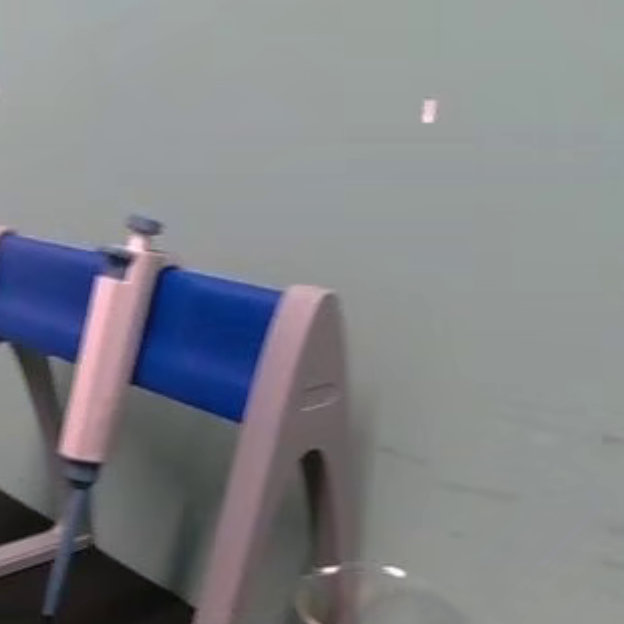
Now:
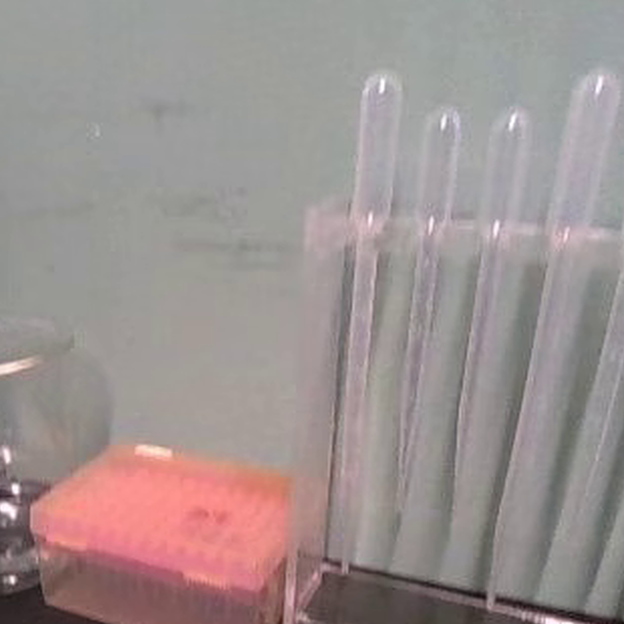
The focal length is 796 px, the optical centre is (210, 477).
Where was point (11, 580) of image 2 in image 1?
out of view
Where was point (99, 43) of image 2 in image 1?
[567, 369]
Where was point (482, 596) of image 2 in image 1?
out of view
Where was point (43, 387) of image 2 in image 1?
out of view
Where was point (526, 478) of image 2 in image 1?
out of view
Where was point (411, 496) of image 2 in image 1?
out of view
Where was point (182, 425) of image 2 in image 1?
out of view
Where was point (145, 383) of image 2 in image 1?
out of view
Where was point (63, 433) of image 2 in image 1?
out of view
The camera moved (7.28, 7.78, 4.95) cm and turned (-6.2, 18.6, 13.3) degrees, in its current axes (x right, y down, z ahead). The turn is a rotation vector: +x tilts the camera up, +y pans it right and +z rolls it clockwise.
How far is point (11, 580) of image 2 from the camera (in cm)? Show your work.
In image 1: out of view, so can't triangulate
Depth by eye ≈ 39.0 cm
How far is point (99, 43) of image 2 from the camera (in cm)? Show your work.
In image 1: (567, 369)
Lens distortion: small
With the camera's turn undone = (567, 369) rotated by (6.2, -18.6, -13.3) degrees = (253, 245)
Disparity in y = 245 − 43 = 202 px
Pixels from centre = 245 − 477 = -232 px
Depth = (focal length × move down − pixels from centre × move ahead) / disparity = (796 × 7.78 − (-232) × 4.95) / 202 = (6192.88 − (-1148.4)) / 202 = 7341.28 / 202 = 36.3 cm
